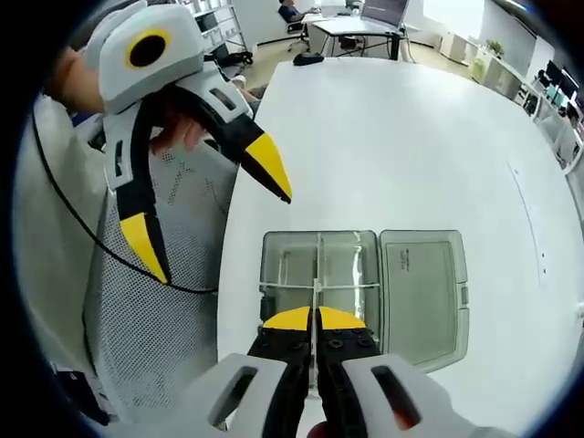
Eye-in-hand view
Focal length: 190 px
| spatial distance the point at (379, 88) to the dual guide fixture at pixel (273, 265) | 457 mm |
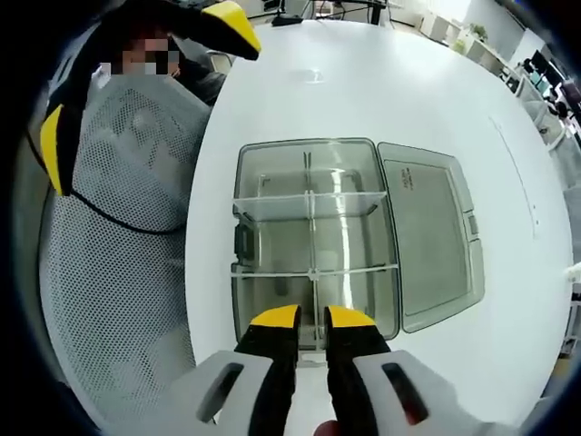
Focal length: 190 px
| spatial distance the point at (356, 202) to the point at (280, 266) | 87 mm |
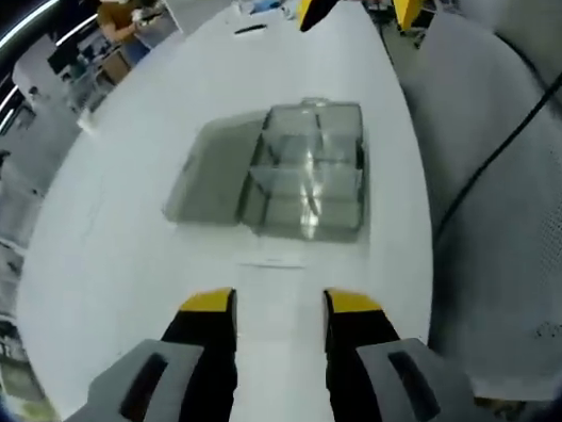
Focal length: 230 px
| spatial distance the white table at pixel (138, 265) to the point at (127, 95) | 740 mm |
